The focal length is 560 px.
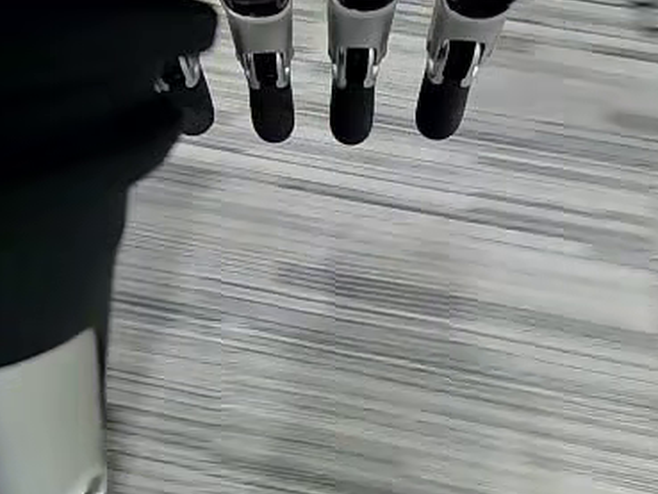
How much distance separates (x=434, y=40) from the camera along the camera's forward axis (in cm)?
16.0

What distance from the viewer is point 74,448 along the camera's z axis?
0.073 metres

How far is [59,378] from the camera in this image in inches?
2.60

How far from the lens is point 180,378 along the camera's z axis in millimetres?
584

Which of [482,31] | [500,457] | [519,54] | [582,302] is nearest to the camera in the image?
[482,31]

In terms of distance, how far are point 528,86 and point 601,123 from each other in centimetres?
10.4

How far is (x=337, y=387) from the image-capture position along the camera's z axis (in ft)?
1.915

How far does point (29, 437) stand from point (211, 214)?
611 millimetres

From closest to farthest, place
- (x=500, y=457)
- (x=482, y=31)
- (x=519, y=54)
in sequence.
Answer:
1. (x=482, y=31)
2. (x=500, y=457)
3. (x=519, y=54)

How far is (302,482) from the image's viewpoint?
0.544m

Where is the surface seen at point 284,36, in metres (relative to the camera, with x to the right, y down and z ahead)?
(-0.013, -0.060, 0.159)

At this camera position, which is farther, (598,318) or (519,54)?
(519,54)

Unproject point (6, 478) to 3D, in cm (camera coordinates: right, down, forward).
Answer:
(-3.8, 2.7, 6.6)

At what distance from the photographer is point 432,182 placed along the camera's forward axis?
69.2 cm

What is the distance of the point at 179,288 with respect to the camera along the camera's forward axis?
0.625 meters

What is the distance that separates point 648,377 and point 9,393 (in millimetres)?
660

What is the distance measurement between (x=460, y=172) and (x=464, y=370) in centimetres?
24.6

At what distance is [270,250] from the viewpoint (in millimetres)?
648

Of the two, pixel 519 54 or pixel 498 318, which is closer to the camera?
pixel 498 318

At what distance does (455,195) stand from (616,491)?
13.68 inches

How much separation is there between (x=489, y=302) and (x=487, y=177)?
16.3 cm

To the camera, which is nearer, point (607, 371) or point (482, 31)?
point (482, 31)

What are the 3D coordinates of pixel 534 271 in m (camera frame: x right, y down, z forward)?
(0.231, 0.028, 0.645)
